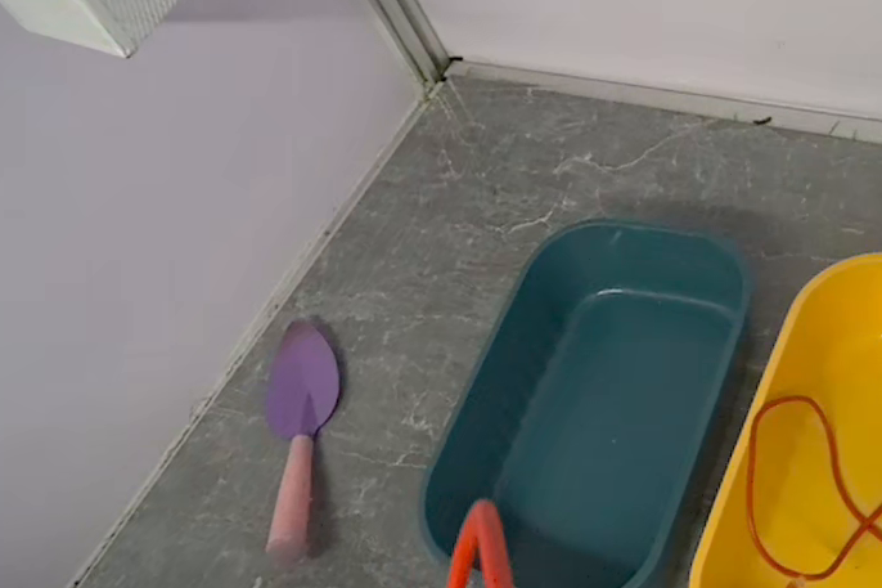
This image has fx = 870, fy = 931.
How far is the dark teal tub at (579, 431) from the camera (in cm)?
56.5
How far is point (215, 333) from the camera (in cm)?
81.7
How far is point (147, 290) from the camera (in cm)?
75.7
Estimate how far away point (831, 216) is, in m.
0.605
